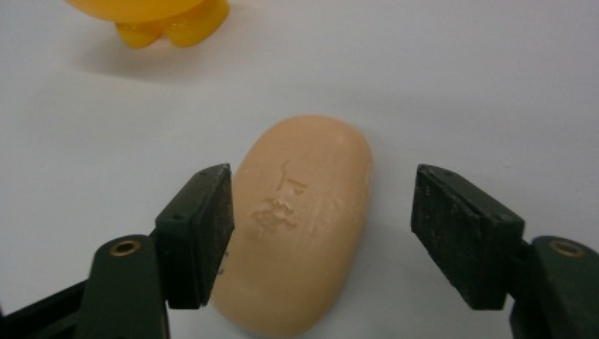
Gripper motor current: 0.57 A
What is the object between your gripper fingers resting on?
It is resting on a plain white surface.
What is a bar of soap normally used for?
It is normally used with water for washing hands or the body.
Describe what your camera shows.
A peach-coloured, rounded bar that looks like soap lies on a white surface between two dark gripper fingers, with part of a yellow object with rounded feet at the top left.
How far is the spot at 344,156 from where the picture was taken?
123mm
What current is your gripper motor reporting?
My gripper motor is reporting a current of 0.57 A.
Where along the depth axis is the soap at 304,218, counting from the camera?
112mm
